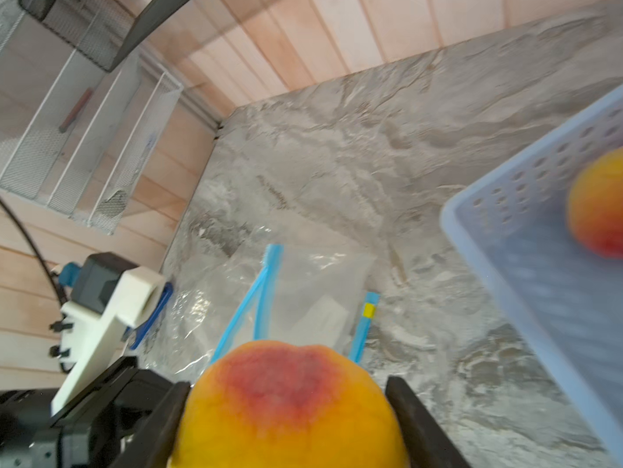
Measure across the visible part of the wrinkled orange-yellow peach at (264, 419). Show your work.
Actual span ≈ 5.6 cm
Endpoints: (181, 419), (396, 419)
Span in pixels = 396 − 181 = 215 px
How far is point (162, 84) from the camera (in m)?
0.629
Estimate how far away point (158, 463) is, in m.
0.072
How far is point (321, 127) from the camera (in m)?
0.491
